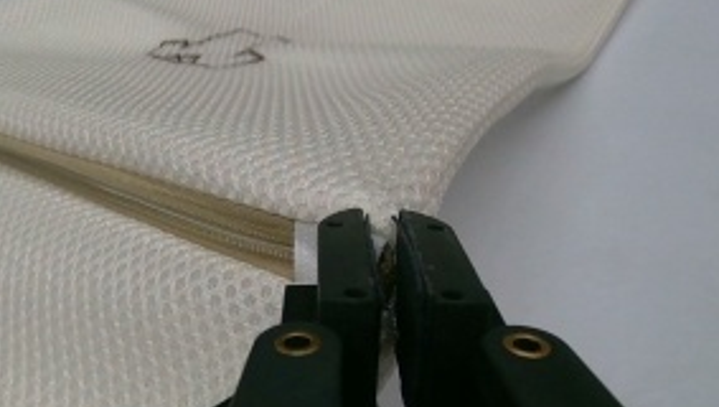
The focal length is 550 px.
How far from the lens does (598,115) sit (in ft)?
0.788

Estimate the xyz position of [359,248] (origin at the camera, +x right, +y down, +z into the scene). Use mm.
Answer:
(0, 8, 96)

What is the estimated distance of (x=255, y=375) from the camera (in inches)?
2.57

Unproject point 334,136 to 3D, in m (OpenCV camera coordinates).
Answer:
(-0.008, -0.020, 0.167)

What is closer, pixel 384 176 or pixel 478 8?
pixel 384 176

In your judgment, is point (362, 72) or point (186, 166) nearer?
point (186, 166)

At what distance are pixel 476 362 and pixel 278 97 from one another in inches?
5.92

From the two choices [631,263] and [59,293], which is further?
[631,263]

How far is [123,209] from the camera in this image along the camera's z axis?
0.166 meters

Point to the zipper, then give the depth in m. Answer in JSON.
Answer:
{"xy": [110, 192], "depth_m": 0.173}

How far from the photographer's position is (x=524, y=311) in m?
0.176

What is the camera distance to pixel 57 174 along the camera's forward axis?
0.621ft

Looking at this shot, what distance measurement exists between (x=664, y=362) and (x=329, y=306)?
12.8 cm

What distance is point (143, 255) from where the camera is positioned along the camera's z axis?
147mm

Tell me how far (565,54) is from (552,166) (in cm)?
7.2

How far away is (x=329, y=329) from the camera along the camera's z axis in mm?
79

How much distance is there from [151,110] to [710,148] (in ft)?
0.697

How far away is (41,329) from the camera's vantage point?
5.41 inches
